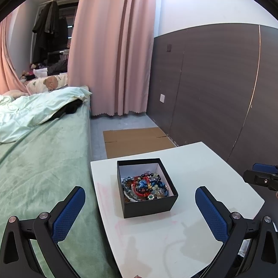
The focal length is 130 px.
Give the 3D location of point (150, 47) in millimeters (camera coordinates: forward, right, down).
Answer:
(1406, 142, -1191)

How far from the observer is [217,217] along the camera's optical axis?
6.2cm

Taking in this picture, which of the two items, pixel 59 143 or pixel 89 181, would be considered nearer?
pixel 89 181

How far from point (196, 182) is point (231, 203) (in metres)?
0.124

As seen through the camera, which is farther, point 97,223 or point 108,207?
point 108,207

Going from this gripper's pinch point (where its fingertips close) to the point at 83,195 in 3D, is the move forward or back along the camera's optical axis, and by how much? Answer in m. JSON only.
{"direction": "back", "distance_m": 0.029}

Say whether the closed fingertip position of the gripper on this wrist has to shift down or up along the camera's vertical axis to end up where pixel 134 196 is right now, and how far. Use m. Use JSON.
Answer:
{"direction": "down", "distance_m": 0.071}

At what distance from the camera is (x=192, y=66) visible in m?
0.919

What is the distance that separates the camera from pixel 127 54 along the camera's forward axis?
4.465 ft

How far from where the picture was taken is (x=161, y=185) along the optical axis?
0.878 feet

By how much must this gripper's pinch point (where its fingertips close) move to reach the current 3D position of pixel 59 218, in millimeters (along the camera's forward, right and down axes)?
(-69, -49, 4)

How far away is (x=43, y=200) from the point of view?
0.724 ft

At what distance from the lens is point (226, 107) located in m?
0.697

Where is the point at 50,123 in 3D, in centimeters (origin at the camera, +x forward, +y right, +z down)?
(54.1, -43.7, -8.4)

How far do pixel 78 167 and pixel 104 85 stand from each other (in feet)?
4.582

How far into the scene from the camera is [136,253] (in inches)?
6.42

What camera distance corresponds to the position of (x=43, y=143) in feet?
1.356

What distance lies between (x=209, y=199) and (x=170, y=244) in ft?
0.597

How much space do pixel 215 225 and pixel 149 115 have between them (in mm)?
1845

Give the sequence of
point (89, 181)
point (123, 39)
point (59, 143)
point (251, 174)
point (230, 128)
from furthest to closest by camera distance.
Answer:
point (123, 39) > point (230, 128) > point (59, 143) > point (89, 181) > point (251, 174)

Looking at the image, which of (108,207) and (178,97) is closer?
(108,207)

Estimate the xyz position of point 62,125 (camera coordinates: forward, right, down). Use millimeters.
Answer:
(555, -363, -72)

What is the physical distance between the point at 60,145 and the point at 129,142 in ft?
2.888

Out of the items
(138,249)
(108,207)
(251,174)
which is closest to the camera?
(251,174)

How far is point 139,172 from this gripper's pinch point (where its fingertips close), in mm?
197

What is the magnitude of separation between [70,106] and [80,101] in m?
0.110

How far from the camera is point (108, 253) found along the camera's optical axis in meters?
0.164
